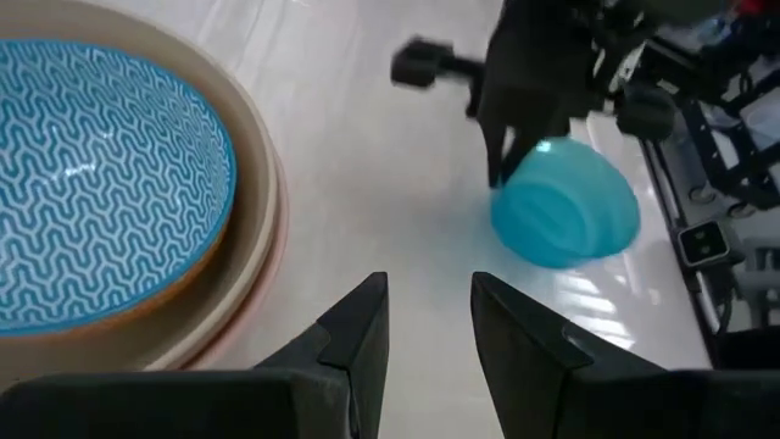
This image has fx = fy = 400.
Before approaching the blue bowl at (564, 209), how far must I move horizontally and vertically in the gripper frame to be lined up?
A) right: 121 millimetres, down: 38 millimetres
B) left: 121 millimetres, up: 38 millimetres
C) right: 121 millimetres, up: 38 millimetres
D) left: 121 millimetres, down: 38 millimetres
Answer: A
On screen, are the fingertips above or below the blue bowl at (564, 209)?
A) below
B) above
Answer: A
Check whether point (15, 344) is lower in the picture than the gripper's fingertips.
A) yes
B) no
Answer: A
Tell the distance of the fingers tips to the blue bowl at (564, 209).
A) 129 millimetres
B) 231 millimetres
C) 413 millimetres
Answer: B
